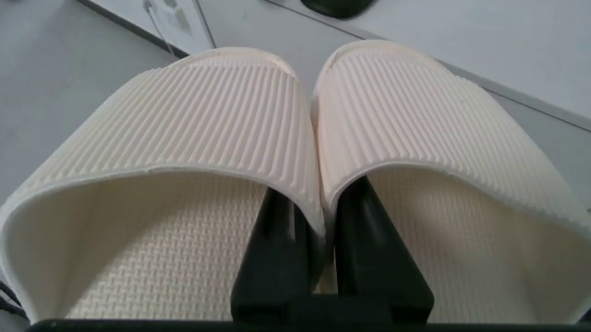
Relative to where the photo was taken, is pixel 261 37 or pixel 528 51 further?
pixel 261 37

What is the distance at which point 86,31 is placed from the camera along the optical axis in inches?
59.56

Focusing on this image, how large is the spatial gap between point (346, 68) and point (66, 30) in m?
1.947

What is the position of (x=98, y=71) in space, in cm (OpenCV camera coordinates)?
(-92.2, -44.3, 141.1)

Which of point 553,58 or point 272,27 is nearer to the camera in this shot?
point 553,58

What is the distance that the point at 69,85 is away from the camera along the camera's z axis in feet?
4.614

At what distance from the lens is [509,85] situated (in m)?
0.256

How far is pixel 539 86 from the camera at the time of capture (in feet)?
0.826

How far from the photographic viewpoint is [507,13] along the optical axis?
287mm

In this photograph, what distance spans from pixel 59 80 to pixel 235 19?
1.448 meters

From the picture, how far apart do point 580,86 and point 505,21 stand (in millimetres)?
87

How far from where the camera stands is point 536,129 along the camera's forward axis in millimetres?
282

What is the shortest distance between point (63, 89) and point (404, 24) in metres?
1.628

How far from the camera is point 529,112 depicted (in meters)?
0.271

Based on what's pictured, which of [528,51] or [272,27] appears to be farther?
[272,27]

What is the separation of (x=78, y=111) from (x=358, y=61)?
1.565 m

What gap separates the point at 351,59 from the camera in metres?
0.153

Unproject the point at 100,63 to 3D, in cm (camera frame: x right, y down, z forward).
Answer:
(-92.5, -48.8, 142.7)

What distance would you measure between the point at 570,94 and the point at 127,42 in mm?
1677

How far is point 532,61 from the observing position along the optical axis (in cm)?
26.2

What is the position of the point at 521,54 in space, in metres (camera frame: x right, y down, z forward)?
(0.204, -0.099, 0.265)
